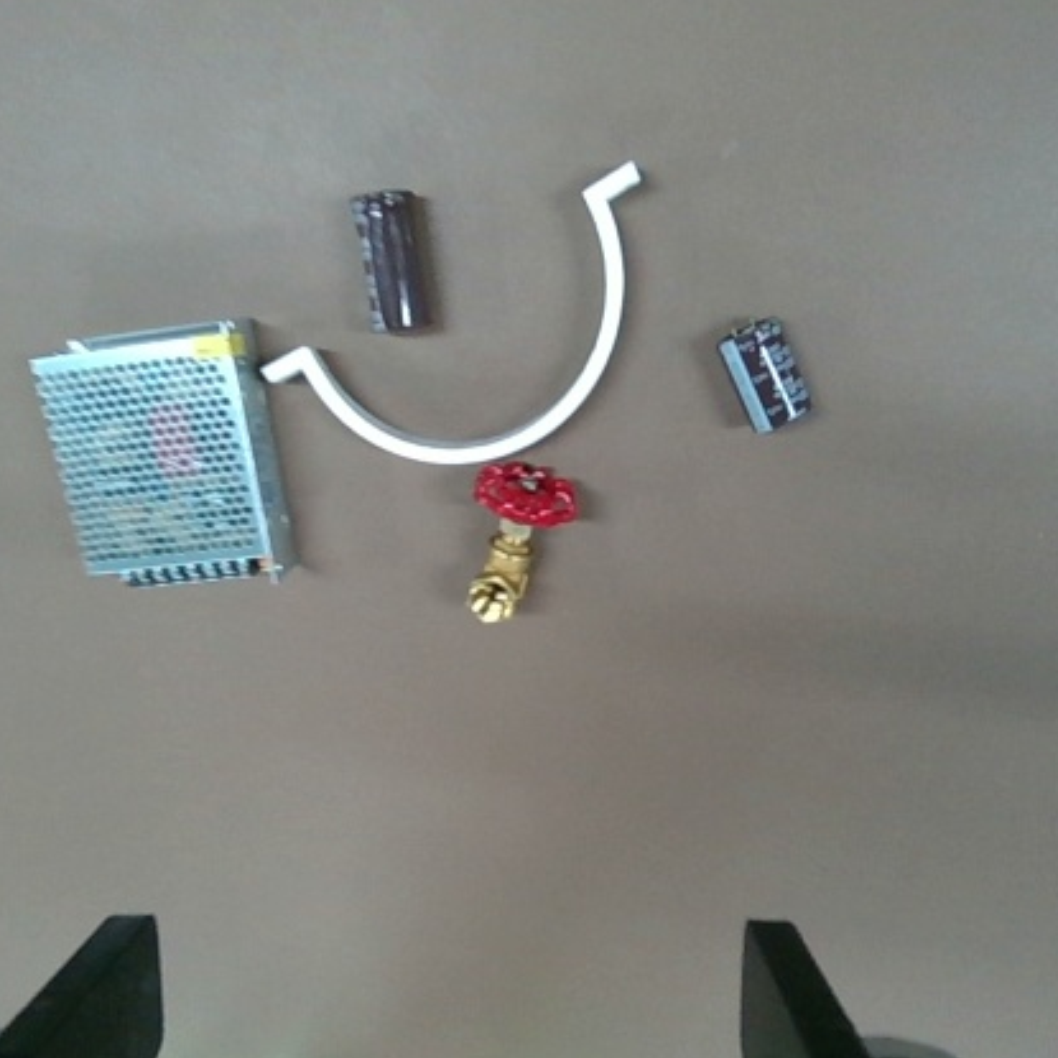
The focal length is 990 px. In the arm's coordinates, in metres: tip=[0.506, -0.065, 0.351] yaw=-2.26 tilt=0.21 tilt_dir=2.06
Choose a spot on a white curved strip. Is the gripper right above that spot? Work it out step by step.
White curved strip: pixel (577, 391)
Spot straight below the gripper: (549, 522)
Gap right in the image ~ 0.015 m
Gap up in the image ~ 0.068 m
Image right, in the arm's axes = (cos(yaw), sin(yaw)) = (cos(-2.26), sin(-2.26)) = (-0.636, -0.772)
Image up, in the arm's axes = (-sin(yaw), cos(yaw)) = (0.772, -0.636)
Move = gap right * image right + gap up * image up = 0.015 * (-0.636, -0.772) + 0.068 * (0.772, -0.636) = (0.043, -0.055) m
Goal = tip + move = (0.506, -0.065) + (0.043, -0.055) = (0.549, -0.120) m
Length of the move = sqrt(0.043**2 + (-0.055)**2) = 0.070 m
Lined up (within 0.02 m)? 0.070 >= 0.02, so no
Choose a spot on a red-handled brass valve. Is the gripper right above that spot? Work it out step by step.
Red-handled brass valve: pixel (518, 523)
Spot straight below the gripper: (549, 522)
Gap right in the image ~ -0.014 m
Gap up in the image ~ 0.006 m
Image right, in the arm's axes = (cos(yaw), sin(yaw)) = (cos(-2.26), sin(-2.26)) = (-0.636, -0.772)
Image up, in the arm's axes = (-sin(yaw), cos(yaw)) = (0.772, -0.636)
Move = gap right * image right + gap up * image up = -0.014 * (-0.636, -0.772) + 0.006 * (0.772, -0.636) = (0.014, 0.007) m
Goal = tip + move = (0.506, -0.065) + (0.014, 0.007) = (0.520, -0.058) m
Length of the move = sqrt(0.014**2 + 0.007**2) = 0.016 m
Lined up (within 0.02 m)? 0.016 < 0.02, so yes
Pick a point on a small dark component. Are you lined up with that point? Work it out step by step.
Small dark component: pixel (766, 376)
Spot straight below the gripper: (549, 522)
Gap right in the image ~ 0.102 m
Gap up in the image ~ 0.075 m
Image right, in the arm's axes = (cos(yaw), sin(yaw)) = (cos(-2.26), sin(-2.26)) = (-0.636, -0.772)
Image up, in the arm's axes = (-sin(yaw), cos(yaw)) = (0.772, -0.636)
Move = gap right * image right + gap up * image up = 0.102 * (-0.636, -0.772) + 0.075 * (0.772, -0.636) = (-0.007, -0.126) m
Goal = tip + move = (0.506, -0.065) + (-0.007, -0.126) = (0.499, -0.191) m
Length of the move = sqrt((-0.007)**2 + (-0.126)**2) = 0.126 m
Lined up (within 0.02 m)? 0.126 >= 0.02, so no
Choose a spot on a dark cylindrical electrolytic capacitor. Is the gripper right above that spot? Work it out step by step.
Dark cylindrical electrolytic capacitor: pixel (396, 261)
Spot straight below the gripper: (549, 522)
Gap right in the image ~ -0.069 m
Gap up in the image ~ 0.129 m
Image right, in the arm's axes = (cos(yaw), sin(yaw)) = (cos(-2.26), sin(-2.26)) = (-0.636, -0.772)
Image up, in the arm's axes = (-sin(yaw), cos(yaw)) = (0.772, -0.636)
Move = gap right * image right + gap up * image up = -0.069 * (-0.636, -0.772) + 0.129 * (0.772, -0.636) = (0.143, -0.029) m
Goal = tip + move = (0.506, -0.065) + (0.143, -0.029) = (0.649, -0.094) m
Length of the move = sqrt(0.143**2 + (-0.029)**2) = 0.146 m
Lined up (within 0.02 m)? 0.146 >= 0.02, so no
